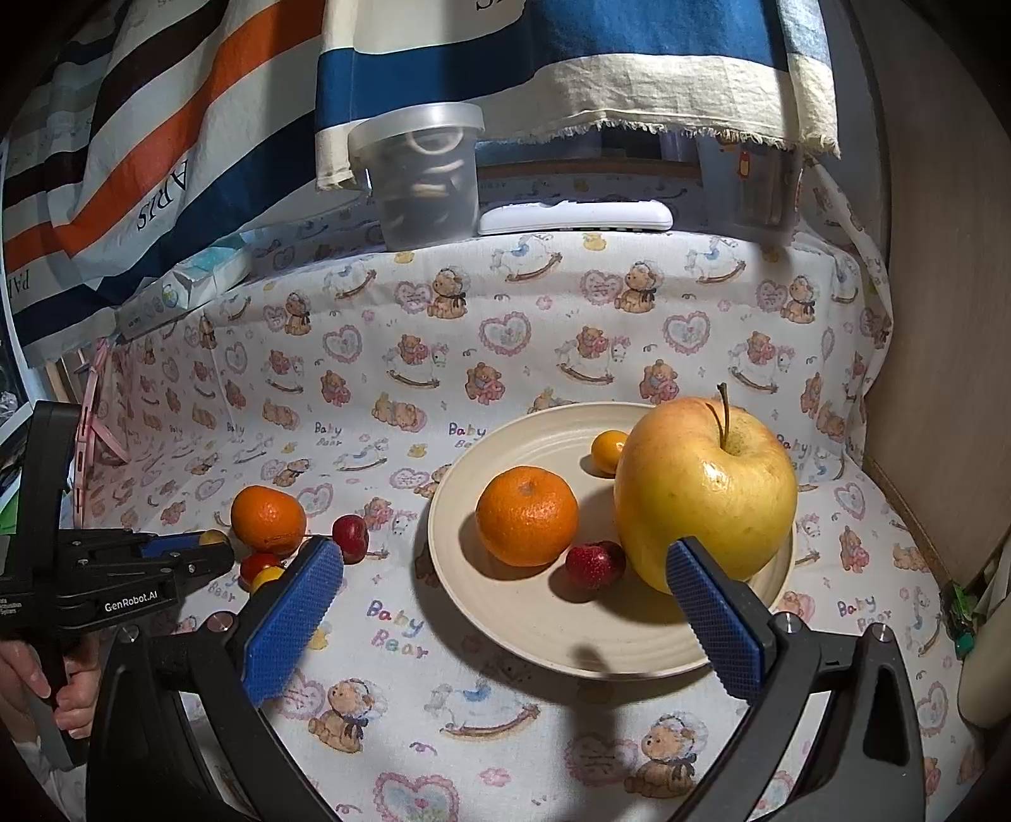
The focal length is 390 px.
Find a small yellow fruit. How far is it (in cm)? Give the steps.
Location: (608, 443)
Edges: (599, 469), (613, 430)
Size in the image = sqrt((613 - 599)^2 + (469 - 430)^2) = 41 px
Physical size ≈ 2.6 cm
Distance = focal length * physical size / size in the image = 390 * 2.6 / 41 = 24.7 cm
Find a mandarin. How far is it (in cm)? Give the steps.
Location: (528, 509)
Edges: (495, 556), (558, 477)
Size in the image = sqrt((558 - 495)^2 + (556 - 477)^2) = 101 px
Physical size ≈ 4.9 cm
Distance = focal length * physical size / size in the image = 390 * 4.9 / 101 = 18.9 cm
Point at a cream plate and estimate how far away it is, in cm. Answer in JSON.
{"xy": [623, 631], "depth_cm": 15.1}
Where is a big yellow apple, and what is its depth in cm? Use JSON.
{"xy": [700, 475], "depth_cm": 13.0}
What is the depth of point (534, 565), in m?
0.18
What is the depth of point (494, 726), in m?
0.12
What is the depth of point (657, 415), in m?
0.16
